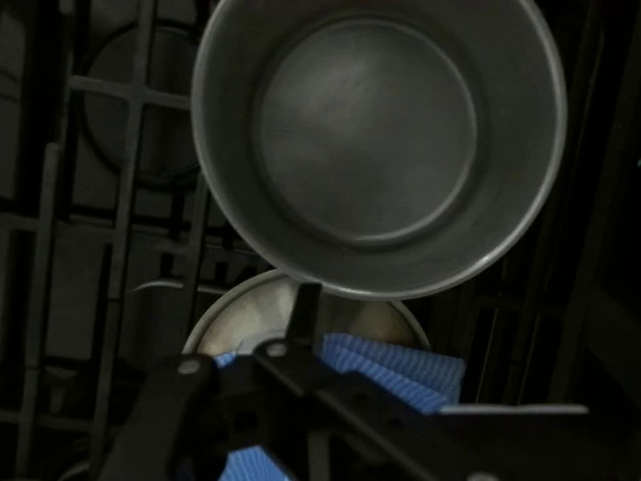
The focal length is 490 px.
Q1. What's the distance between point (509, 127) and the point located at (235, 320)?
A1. 0.224 m

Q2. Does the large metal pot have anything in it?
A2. No visible contents; it looks empty.

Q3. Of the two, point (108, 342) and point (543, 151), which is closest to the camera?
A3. point (543, 151)

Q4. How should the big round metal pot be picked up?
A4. Grip it by the rim.

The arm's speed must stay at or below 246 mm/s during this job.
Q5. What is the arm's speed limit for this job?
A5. 246 mm/s

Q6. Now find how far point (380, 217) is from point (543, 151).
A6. 0.117 m

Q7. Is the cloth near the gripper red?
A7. No, it isn't.

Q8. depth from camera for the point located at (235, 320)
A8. 0.354 m

